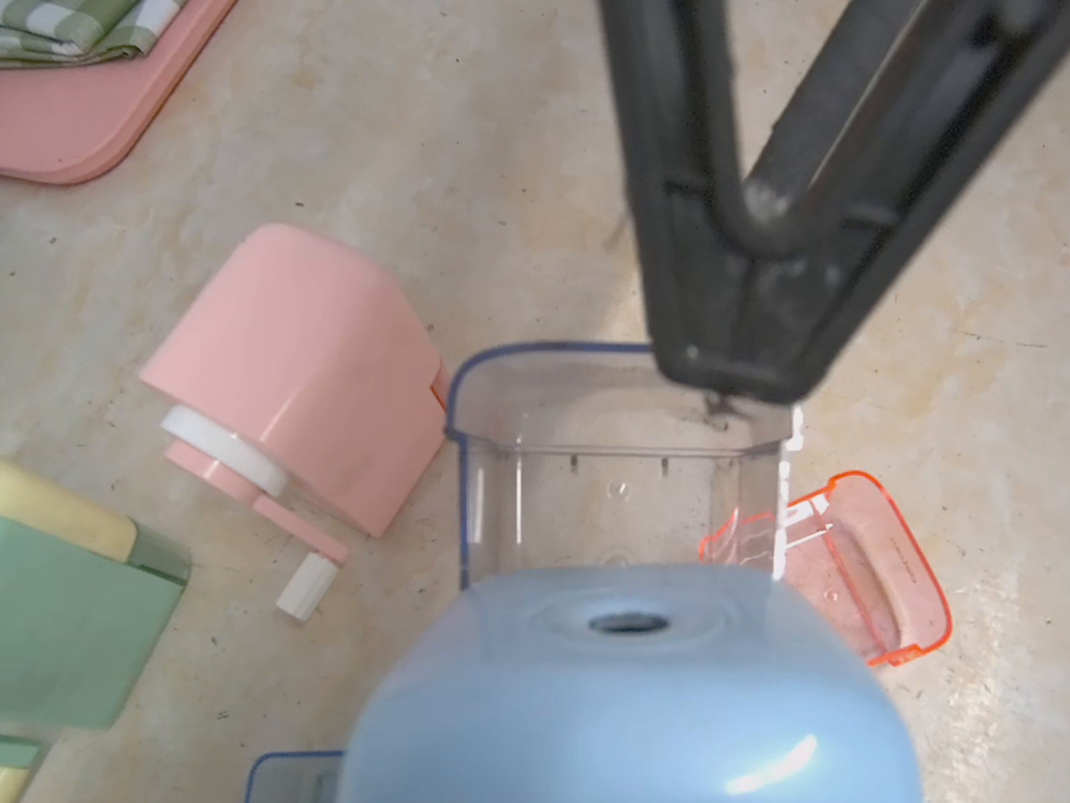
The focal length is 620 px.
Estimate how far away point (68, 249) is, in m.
0.293
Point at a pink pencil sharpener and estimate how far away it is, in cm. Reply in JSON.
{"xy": [297, 363], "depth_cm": 16.6}
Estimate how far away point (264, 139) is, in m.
0.313
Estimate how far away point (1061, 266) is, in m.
0.255
